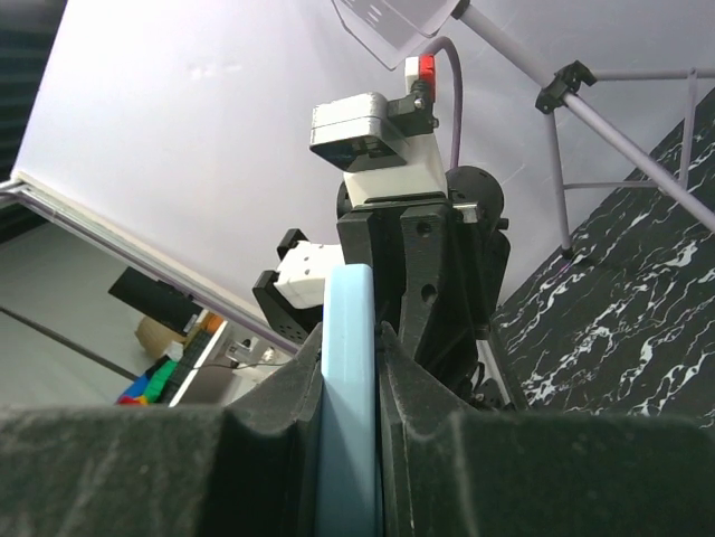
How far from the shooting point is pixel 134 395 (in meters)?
2.67

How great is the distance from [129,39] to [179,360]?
8.152ft

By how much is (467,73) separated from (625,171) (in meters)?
0.34

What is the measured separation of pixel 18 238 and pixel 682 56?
4041 mm

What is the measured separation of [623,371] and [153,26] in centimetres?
89.0

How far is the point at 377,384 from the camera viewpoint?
0.10m

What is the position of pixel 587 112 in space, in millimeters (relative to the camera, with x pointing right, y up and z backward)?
(266, 186, -504)

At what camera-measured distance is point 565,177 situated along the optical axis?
80.6cm

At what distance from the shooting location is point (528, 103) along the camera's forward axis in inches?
29.70

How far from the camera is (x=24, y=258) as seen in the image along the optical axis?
10.507 feet

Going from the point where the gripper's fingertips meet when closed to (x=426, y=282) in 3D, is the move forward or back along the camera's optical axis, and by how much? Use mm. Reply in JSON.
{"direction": "forward", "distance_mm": 76}

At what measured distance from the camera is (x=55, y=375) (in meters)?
2.81

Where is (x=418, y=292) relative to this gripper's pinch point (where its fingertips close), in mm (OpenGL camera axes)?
(33, 10, -78)

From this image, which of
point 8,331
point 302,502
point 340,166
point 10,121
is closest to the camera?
point 302,502

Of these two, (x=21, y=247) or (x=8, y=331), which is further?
(x=21, y=247)

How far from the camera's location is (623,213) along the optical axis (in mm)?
710

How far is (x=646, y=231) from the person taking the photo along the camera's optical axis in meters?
0.65

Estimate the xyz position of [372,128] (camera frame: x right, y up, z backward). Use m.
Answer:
(0.007, 0.068, -0.206)

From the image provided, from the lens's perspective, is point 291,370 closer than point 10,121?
Yes

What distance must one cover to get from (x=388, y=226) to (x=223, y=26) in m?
0.66

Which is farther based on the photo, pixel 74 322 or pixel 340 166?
pixel 74 322

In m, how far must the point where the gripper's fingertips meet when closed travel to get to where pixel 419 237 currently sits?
0.09

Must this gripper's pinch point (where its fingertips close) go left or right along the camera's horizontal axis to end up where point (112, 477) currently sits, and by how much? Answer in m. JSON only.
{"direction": "left", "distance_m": 0.016}

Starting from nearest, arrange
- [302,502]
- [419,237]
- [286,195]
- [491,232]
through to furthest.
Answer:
[302,502] → [419,237] → [491,232] → [286,195]

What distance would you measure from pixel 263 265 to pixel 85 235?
36.0cm

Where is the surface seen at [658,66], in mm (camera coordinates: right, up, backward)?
(498, 341, -717)

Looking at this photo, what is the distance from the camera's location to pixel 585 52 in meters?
0.71
